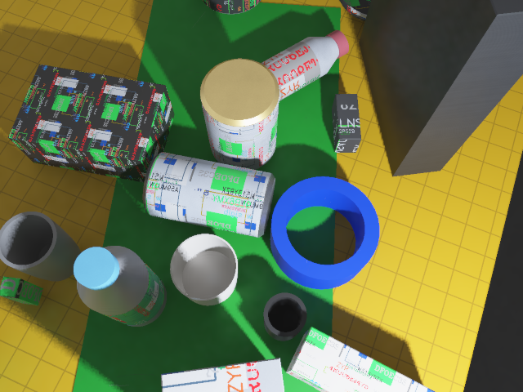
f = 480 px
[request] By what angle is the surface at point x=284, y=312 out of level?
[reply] Roughly 0°.
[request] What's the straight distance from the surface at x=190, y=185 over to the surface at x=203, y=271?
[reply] Roughly 3.7 inches.
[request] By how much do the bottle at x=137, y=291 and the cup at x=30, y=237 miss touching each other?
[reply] Roughly 1.6 inches.
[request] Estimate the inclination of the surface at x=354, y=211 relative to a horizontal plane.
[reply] Roughly 90°.
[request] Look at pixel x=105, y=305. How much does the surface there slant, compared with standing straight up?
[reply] Roughly 28°.
